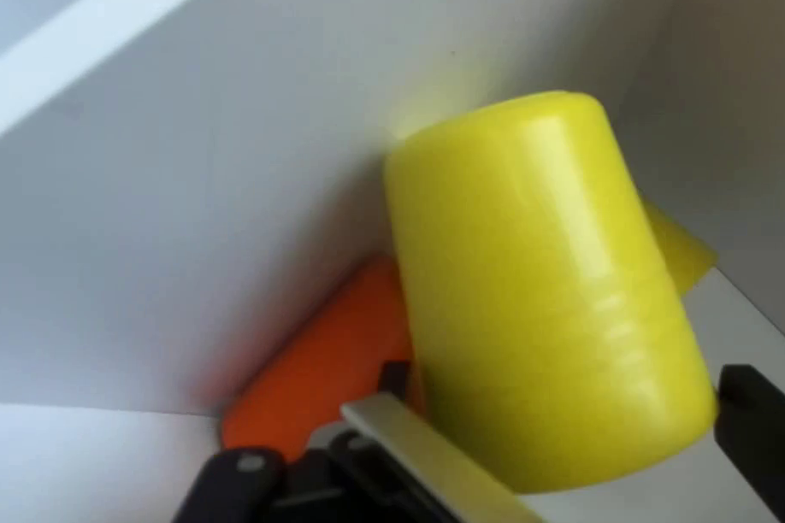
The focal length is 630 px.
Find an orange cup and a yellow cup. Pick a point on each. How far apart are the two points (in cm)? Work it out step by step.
Orange cup: pixel (322, 367), depth ≈ 18.8 cm
Yellow cup: pixel (540, 288), depth ≈ 13.2 cm
Offset across the image ≈ 6.2 cm
Depth offset = 18.8 - 13.2 = 5.6 cm
Straight-line distance = √(offset across the image² + depth offset²) = √(6.2² + 5.6²) = 8.4 cm
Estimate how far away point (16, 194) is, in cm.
8.6
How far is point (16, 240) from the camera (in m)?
0.092
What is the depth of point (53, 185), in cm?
8.9
